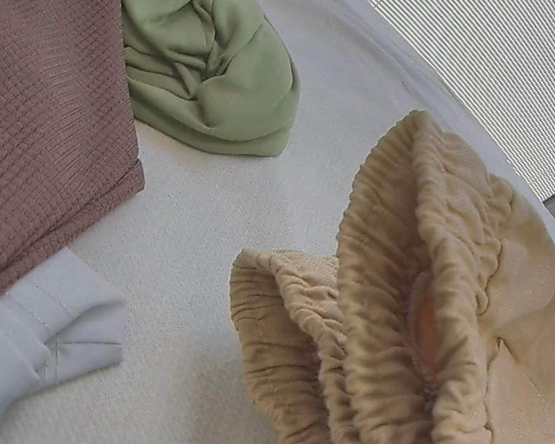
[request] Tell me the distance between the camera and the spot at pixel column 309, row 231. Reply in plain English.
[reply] 0.165 m, roughly.
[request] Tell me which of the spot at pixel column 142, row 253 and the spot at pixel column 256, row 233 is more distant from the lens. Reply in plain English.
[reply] That would be the spot at pixel column 256, row 233.
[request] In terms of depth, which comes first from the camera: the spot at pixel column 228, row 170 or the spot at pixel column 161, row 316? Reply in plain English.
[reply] The spot at pixel column 161, row 316 sits closer.
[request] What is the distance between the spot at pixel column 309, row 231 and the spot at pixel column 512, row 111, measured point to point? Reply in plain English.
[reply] Around 1.256 m, point to point.
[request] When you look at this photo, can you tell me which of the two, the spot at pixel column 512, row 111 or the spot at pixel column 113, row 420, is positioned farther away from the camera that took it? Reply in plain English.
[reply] The more distant is the spot at pixel column 512, row 111.
